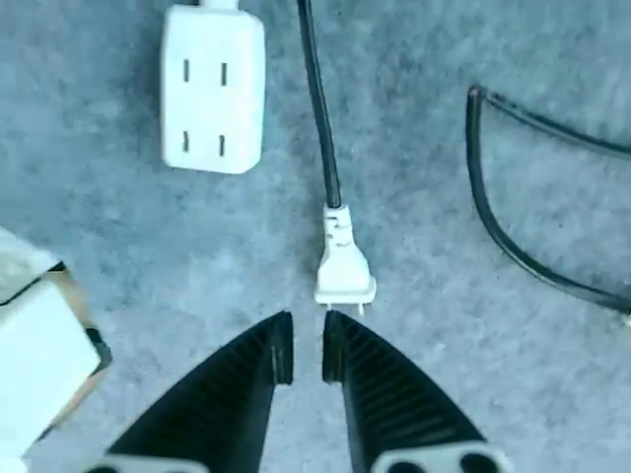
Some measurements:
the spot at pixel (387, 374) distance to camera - 102mm
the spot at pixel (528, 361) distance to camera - 198mm
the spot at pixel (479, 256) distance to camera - 177mm
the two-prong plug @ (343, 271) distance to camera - 175mm
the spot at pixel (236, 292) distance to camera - 193mm
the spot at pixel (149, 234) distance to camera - 182mm
